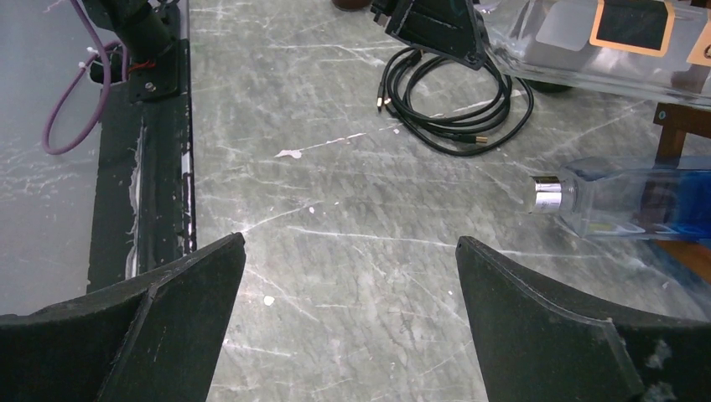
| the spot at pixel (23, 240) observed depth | 42.2 cm. |
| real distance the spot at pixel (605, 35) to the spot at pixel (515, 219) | 19.0 cm. |
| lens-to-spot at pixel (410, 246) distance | 38.2 cm. |
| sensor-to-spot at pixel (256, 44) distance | 54.1 cm. |
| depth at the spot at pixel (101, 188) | 44.4 cm. |
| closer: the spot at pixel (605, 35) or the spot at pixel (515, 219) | The spot at pixel (605, 35). |
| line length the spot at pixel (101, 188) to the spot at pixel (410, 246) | 38.2 cm. |
